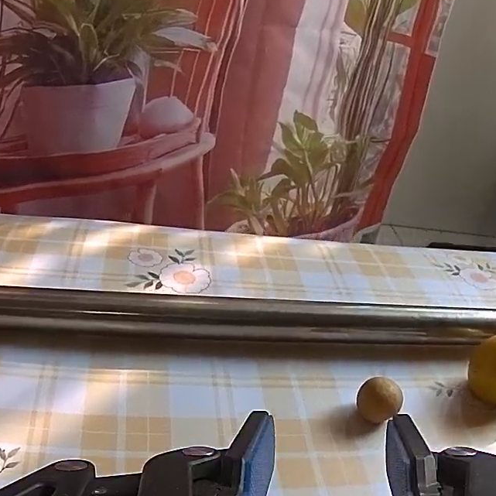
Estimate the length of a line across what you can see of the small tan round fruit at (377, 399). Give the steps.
Actual size ≈ 2.8 cm
Edges: (359, 412), (398, 385)
Apparent size = √((398 − 359)² + (412 − 385)²) = 47 px
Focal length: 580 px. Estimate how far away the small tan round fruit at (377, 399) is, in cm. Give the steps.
Depth = focal length × actual size / apparent size = 580 × 2.8 / 47 = 34.6 cm
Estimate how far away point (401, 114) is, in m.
1.04
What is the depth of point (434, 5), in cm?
94.2
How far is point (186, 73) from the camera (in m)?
0.66
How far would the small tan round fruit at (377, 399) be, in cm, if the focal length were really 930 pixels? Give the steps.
Depth = focal length × actual size / apparent size = 930 × 2.8 / 47 = 55.4 cm
